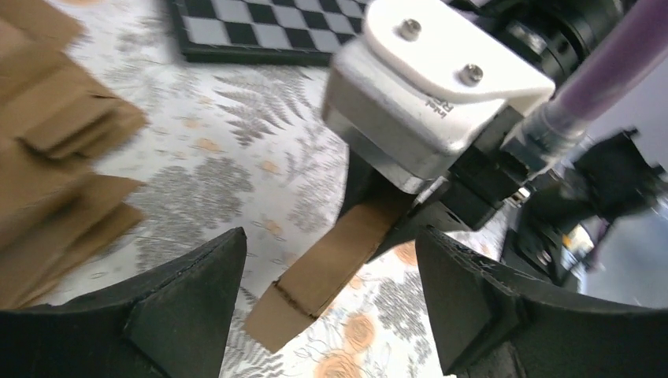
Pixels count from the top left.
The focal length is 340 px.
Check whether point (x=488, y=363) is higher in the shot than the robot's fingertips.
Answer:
no
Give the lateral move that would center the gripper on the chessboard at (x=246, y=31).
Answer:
left 0.095 metres
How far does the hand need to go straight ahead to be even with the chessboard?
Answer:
0.289 metres
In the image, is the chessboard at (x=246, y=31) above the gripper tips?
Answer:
yes
